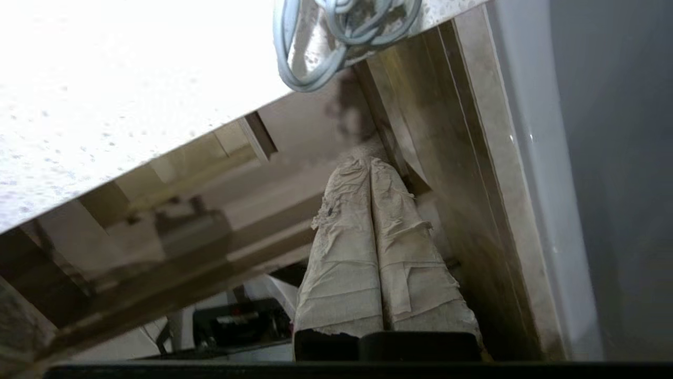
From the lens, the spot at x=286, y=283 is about 1.01 m away.
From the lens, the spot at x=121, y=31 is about 0.21 m away.
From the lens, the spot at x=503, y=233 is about 0.63 m away.
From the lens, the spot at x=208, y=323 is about 1.06 m away.
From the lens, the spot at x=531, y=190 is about 0.55 m away.
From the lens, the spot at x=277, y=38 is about 0.20 m away.
